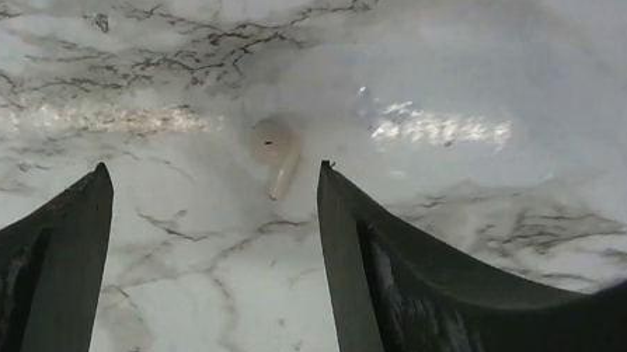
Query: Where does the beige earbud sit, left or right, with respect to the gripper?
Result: right
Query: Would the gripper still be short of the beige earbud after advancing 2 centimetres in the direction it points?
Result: yes
